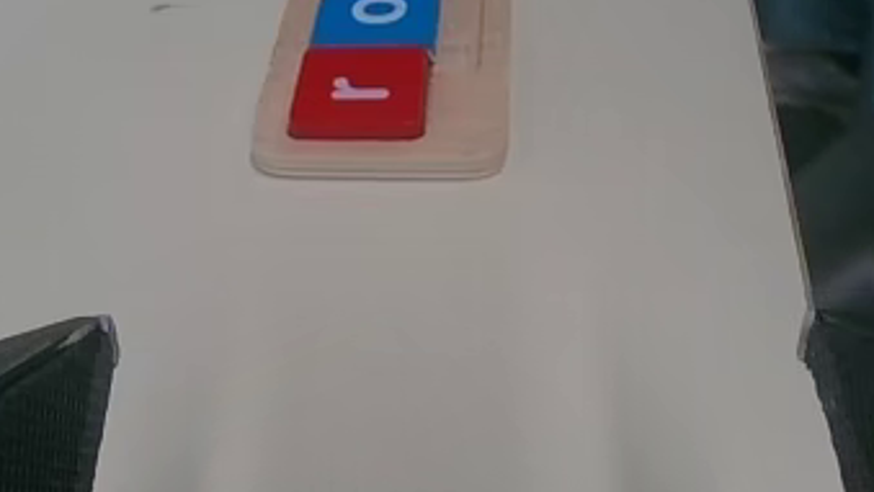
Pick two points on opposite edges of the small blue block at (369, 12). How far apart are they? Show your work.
Physical span ≈ 3.0 cm
Opposite edges: (321, 11), (440, 14)
Apparent span = √((440 - 321)² + (14 - 11)²) = 119 px
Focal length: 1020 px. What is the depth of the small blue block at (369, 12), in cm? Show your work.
Distance from the camera = focal length · physical span / apparent span = 1020 · 3.0 / 119 = 25.7 cm
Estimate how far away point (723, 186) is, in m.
0.21
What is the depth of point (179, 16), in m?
0.27
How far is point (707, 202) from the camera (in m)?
0.20
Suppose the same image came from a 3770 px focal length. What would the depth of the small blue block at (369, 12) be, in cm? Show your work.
Distance from the camera = focal length · physical span / apparent span = 3770 · 3.0 / 119 = 95.0 cm
